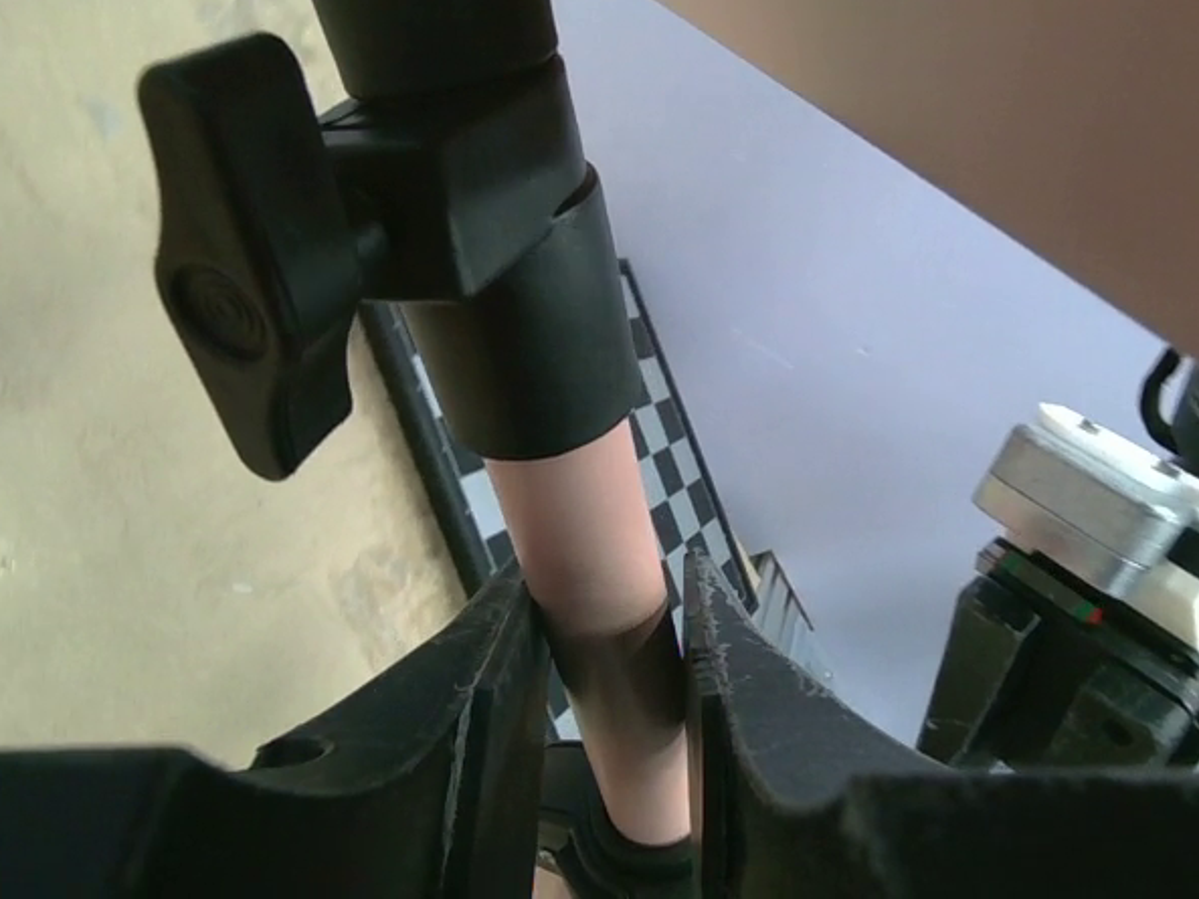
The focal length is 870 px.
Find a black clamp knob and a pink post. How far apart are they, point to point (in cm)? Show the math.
Black clamp knob: at (247, 263), depth ≈ 7.1 cm
Pink post: at (581, 516), depth ≈ 11.0 cm
Offset across the image ≈ 3.4 cm
Depth offset = 11.0 − 7.1 = 3.9 cm
Total distance = √(offset across the image² + depth offset²) = √(3.4² + 3.9²) = 5.2 cm
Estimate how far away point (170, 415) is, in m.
0.360
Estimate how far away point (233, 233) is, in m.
0.070
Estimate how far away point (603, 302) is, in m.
0.101
